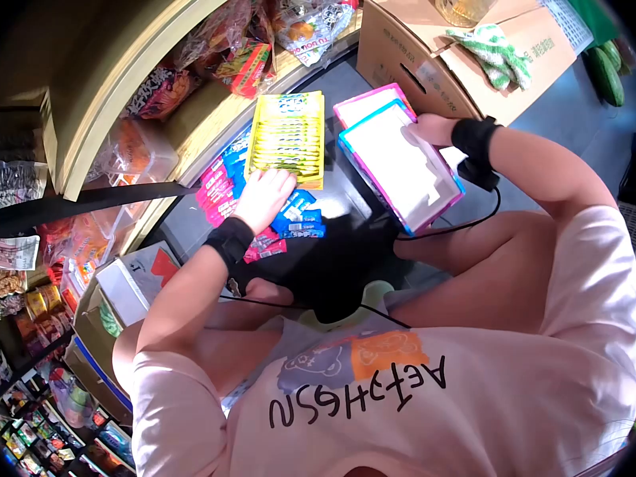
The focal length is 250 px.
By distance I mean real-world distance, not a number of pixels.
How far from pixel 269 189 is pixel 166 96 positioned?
0.378 m

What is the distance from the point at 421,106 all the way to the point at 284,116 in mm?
301

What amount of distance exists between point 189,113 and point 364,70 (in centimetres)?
49.1

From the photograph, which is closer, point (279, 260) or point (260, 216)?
point (260, 216)

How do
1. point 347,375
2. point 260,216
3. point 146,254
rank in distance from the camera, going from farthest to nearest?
1. point 146,254
2. point 260,216
3. point 347,375

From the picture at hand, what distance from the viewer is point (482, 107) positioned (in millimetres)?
282

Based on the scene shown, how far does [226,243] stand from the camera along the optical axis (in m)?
0.353

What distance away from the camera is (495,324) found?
0.727 feet

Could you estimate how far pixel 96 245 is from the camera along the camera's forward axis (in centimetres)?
47.9

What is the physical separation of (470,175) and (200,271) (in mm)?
429

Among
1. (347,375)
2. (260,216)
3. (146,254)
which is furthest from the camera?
(146,254)

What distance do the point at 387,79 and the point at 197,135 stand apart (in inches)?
19.53

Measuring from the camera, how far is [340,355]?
23.3 cm

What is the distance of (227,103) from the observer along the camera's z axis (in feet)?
1.710

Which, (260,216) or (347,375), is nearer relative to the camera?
(347,375)

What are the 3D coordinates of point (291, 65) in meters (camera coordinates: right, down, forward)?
(-0.063, -0.433, 0.496)

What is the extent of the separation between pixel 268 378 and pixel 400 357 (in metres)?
0.142

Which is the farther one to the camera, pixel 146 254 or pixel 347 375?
pixel 146 254

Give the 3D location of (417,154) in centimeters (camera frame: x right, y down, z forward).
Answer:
(20.7, -17.5, 46.3)

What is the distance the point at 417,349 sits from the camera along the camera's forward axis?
210 mm

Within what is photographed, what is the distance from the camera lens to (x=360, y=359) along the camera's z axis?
0.701 feet

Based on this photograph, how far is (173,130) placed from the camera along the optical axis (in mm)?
550

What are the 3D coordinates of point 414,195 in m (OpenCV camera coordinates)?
(0.197, -0.088, 0.471)
